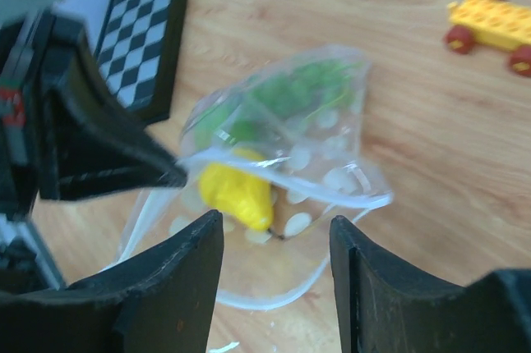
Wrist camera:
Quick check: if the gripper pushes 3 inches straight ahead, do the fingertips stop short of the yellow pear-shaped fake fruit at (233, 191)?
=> Yep
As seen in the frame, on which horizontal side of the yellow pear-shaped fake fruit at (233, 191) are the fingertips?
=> Right
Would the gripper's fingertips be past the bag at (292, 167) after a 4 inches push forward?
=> Nope
